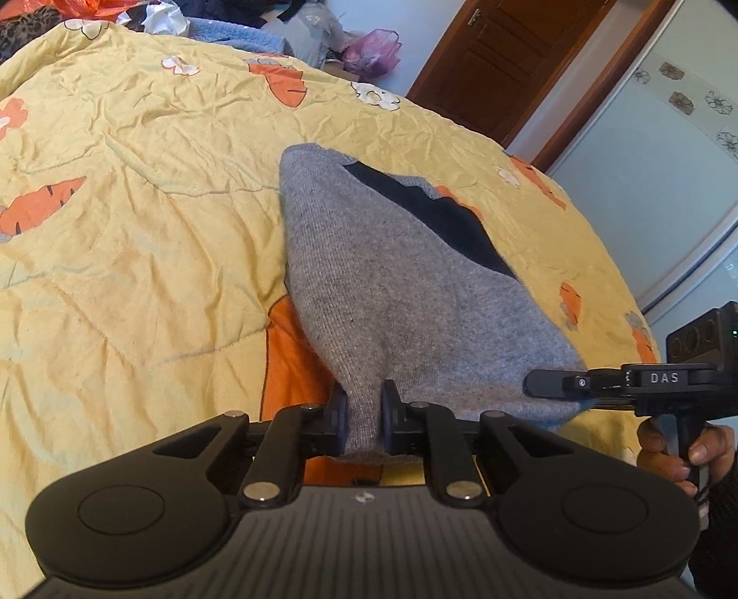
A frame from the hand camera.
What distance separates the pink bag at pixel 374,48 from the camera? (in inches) 59.8
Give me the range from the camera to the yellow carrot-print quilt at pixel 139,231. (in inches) 7.9
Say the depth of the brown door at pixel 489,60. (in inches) 70.3
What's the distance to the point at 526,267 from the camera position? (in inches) 15.8
